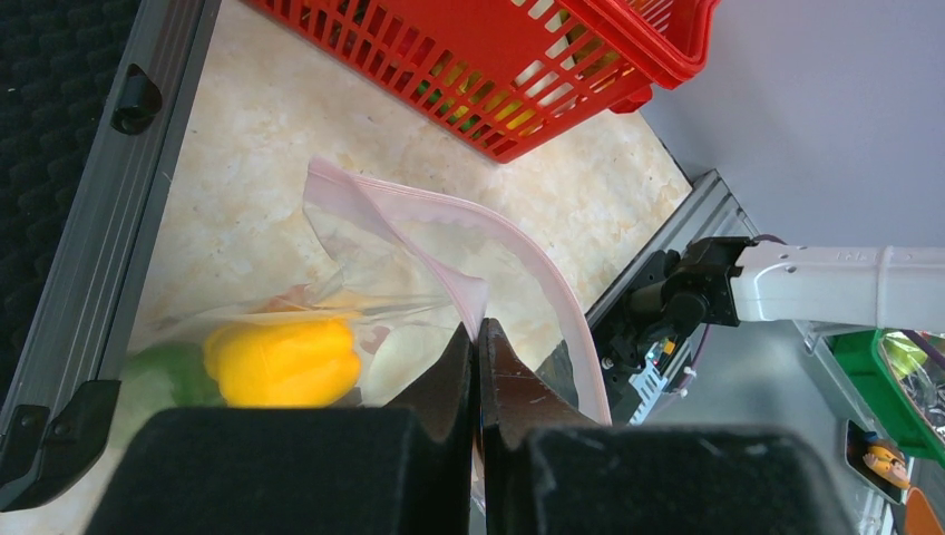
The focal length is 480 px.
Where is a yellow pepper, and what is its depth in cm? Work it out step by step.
Pixel: (286, 365)
Opposite edges: (206, 367), (359, 361)
Size in the image = sqrt((359 - 206)^2 + (367 - 361)^2) = 153 px
Physical size ≈ 9.0 cm
Distance from the camera = focal length * physical size / size in the image = 480 * 9.0 / 153 = 28.2 cm
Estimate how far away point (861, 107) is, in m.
0.580
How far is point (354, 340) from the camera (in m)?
0.318
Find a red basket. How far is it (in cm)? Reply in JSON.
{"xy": [506, 67], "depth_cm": 38.9}
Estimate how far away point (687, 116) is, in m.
0.722
